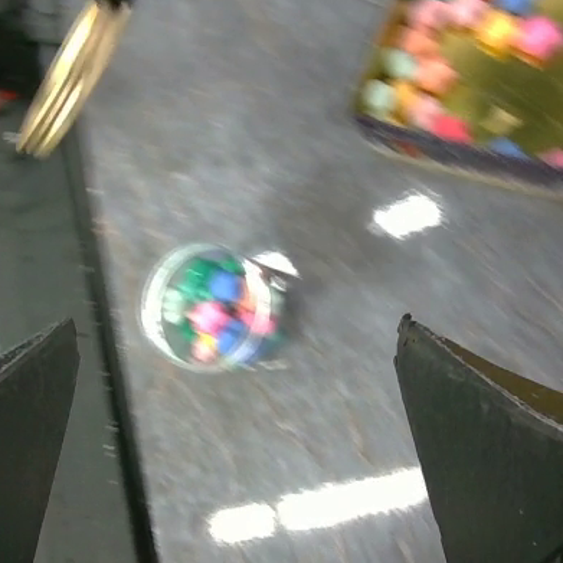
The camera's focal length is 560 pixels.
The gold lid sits 5.5 inches from the gripper's fingertips.
